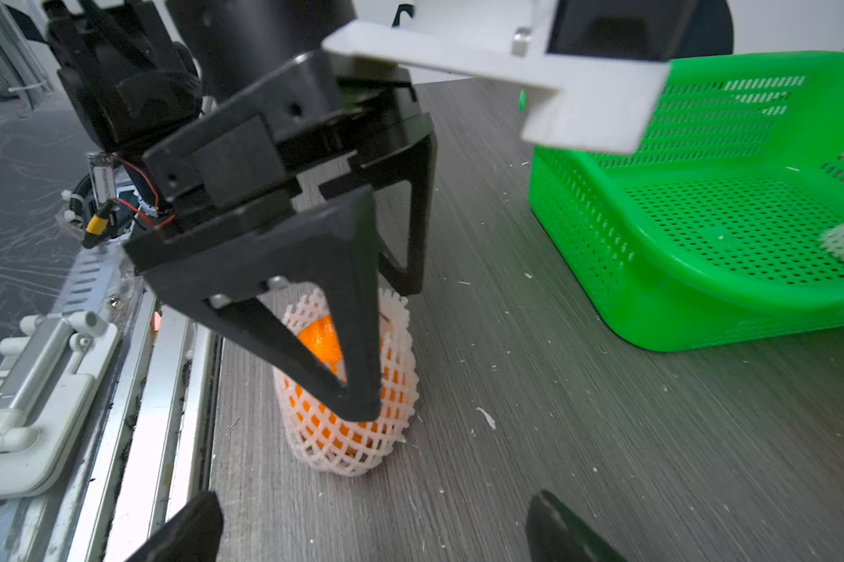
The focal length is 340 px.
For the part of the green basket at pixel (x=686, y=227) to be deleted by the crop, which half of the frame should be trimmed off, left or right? right
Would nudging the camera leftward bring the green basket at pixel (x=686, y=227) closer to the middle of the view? no
